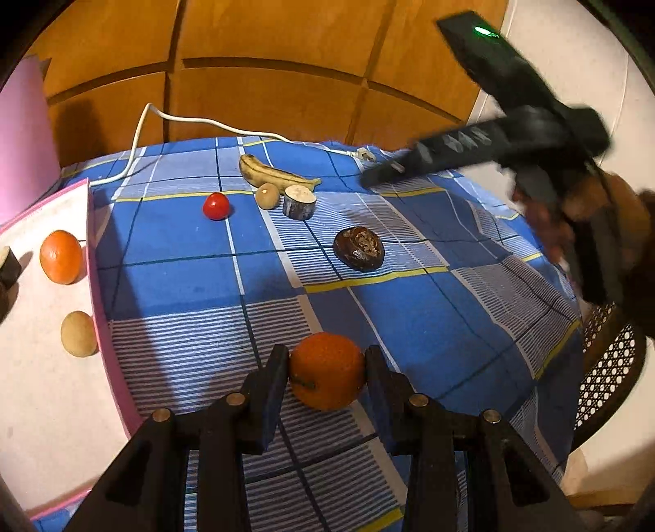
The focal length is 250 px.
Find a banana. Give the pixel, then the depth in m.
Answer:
(274,175), 0.241 m

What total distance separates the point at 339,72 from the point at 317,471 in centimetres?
58.8

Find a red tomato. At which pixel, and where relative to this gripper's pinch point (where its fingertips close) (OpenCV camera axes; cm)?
[216,206], offset (-9.9, -10.7, 7.6)

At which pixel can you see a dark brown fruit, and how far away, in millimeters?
(359, 249), 203 millimeters

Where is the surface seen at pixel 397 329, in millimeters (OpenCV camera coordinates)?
(52, 31, 175)

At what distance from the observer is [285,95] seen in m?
0.379

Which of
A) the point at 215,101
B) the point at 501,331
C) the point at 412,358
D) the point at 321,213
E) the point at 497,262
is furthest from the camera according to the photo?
the point at 215,101

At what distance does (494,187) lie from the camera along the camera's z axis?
0.574 meters

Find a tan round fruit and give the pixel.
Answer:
(78, 334)

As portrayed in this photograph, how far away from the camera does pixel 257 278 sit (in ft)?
0.587

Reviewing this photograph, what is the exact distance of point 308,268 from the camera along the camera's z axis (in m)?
0.199

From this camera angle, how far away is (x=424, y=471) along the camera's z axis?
46 mm

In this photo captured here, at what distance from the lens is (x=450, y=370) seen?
0.507 ft

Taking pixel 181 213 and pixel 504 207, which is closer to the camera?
pixel 181 213

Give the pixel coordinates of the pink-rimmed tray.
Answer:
(102,321)

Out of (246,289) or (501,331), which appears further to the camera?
(501,331)

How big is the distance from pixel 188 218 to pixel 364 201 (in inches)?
8.49

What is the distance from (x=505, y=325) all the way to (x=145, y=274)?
319 millimetres

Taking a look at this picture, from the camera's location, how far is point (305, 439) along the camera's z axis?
106 mm

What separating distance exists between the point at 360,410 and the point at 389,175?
0.482ft

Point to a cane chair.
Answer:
(610, 368)

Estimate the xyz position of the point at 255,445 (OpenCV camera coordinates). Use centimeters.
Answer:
(-2.1, 4.8, 6.3)

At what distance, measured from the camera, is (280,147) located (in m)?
0.361
